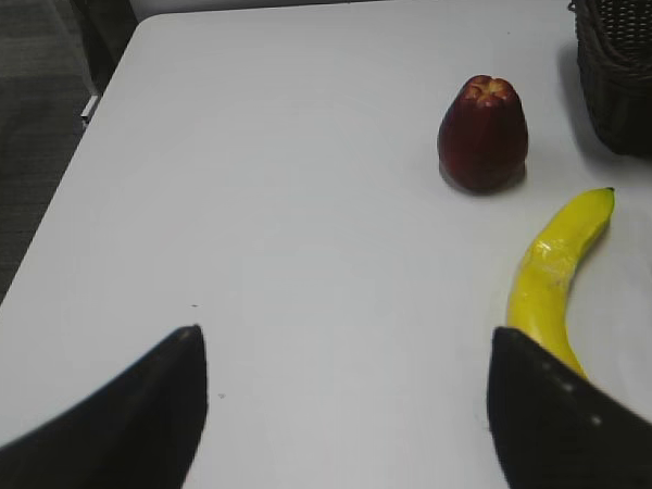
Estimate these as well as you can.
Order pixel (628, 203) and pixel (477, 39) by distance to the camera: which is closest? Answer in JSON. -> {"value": "pixel (628, 203)"}
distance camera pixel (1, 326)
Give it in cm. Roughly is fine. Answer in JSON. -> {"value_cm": 40}
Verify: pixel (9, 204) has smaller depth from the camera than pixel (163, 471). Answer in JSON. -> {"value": false}
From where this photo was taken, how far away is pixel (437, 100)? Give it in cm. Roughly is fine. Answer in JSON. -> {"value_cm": 53}
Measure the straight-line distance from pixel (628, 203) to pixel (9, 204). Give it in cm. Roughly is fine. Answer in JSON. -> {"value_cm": 152}
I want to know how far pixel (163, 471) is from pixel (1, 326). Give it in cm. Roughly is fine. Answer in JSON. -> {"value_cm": 37}
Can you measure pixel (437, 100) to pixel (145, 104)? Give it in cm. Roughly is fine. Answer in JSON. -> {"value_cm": 30}
